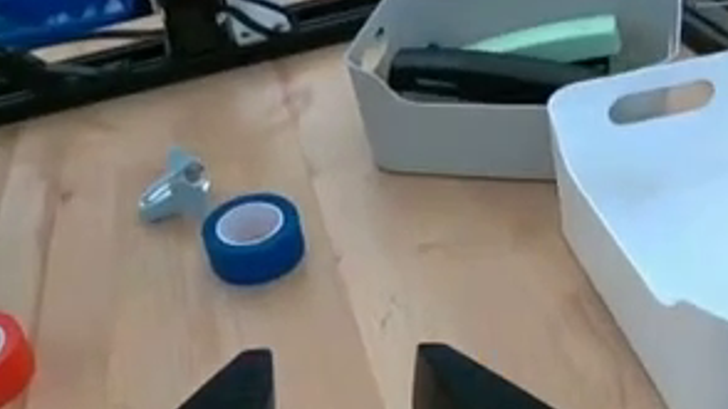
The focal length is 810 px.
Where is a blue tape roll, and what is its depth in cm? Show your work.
Location: (251, 231)
Edge pixels: (207, 249), (300, 230)
Span in the image = √((300 − 207)² + (249 − 230)²) = 95 px
Actual span ≈ 5.6 cm
Distance = focal length × actual span ÷ span in the image = 810 × 5.6 ÷ 95 = 47.7 cm
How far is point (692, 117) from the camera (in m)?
0.437
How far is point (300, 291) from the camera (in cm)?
46.8
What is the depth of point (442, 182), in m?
0.525
